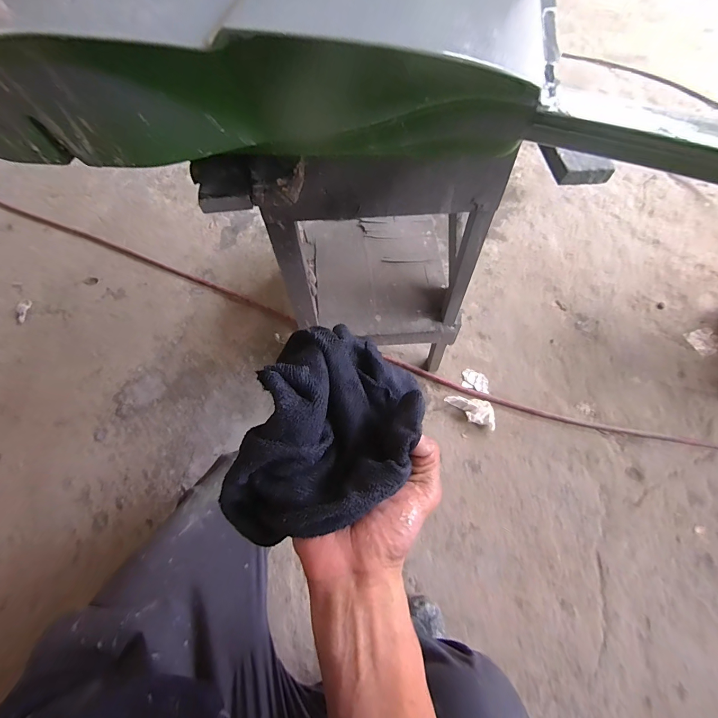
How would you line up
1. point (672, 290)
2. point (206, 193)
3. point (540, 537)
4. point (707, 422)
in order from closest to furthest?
point (206, 193), point (540, 537), point (707, 422), point (672, 290)

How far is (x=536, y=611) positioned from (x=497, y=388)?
48.8cm

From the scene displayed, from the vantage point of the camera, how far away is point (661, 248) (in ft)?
3.74

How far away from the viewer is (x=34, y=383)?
3.146 feet

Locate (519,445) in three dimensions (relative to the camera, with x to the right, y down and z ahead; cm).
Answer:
(39.7, 21.3, 86.3)

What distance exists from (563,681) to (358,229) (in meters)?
1.06

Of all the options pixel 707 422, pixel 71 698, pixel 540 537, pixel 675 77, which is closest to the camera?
pixel 71 698

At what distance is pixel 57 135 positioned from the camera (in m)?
0.24

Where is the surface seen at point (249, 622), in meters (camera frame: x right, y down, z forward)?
(-0.140, 0.336, 0.446)

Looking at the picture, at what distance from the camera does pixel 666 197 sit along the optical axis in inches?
49.86

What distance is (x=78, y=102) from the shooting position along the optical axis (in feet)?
0.70

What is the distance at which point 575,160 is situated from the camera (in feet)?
0.95

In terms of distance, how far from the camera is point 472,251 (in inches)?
22.79

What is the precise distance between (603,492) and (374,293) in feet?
2.32

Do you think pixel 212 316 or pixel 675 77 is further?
pixel 675 77

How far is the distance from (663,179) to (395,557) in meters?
1.76

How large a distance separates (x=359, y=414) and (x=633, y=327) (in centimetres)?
109.8

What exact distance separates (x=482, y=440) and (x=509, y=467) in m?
0.09

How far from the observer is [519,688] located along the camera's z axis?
66.5cm

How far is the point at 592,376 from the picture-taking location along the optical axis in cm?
95.5

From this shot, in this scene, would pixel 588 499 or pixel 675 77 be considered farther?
pixel 675 77

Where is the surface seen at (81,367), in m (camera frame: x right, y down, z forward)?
(-0.791, 0.023, 0.996)
